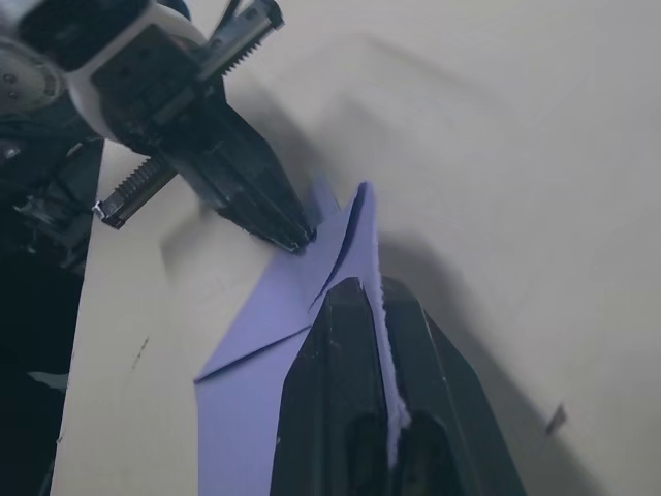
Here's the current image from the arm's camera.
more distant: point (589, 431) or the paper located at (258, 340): The paper located at (258, 340).
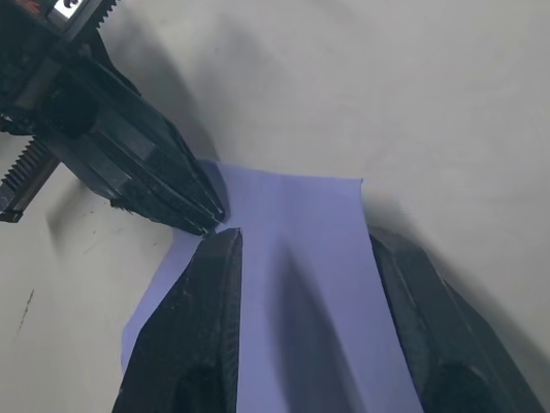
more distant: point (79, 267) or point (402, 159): Point (79, 267).
